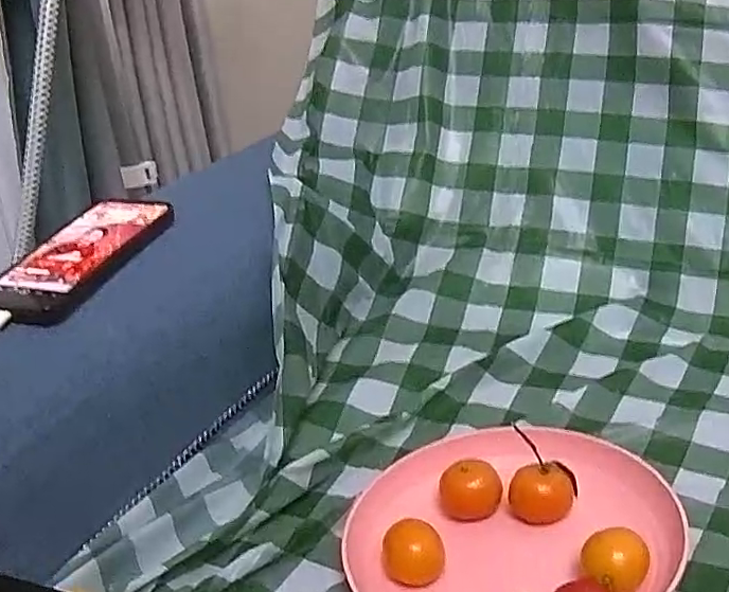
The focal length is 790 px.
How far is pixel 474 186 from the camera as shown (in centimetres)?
73.5

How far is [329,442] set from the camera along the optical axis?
567 mm

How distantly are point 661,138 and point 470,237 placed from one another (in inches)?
7.75

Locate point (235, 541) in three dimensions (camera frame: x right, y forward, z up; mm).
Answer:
(-84, 473, -148)

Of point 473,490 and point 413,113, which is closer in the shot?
point 473,490

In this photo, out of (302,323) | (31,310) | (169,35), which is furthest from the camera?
(169,35)

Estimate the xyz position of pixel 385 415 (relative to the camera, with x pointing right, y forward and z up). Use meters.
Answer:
(0.015, 0.588, -0.089)

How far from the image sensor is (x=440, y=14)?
76.0 cm

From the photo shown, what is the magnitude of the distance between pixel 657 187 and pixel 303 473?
0.401m

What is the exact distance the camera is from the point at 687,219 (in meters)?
0.656

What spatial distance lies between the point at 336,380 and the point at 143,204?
20.9 cm

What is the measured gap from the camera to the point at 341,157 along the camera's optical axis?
2.390 ft

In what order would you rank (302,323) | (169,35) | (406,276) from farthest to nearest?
(169,35) → (406,276) → (302,323)

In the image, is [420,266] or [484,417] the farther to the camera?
[420,266]

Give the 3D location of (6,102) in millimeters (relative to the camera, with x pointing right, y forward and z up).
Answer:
(-545, 1086, 308)

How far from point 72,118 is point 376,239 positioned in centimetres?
51.9

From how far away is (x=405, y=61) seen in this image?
759 mm

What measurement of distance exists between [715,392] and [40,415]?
18.25 inches

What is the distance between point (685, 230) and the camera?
0.657 metres

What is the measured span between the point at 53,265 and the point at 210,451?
17.3 centimetres

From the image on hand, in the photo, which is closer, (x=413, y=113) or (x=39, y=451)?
(x=39, y=451)

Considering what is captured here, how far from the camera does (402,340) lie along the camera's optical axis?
66.4cm

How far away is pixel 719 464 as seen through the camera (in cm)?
47.7
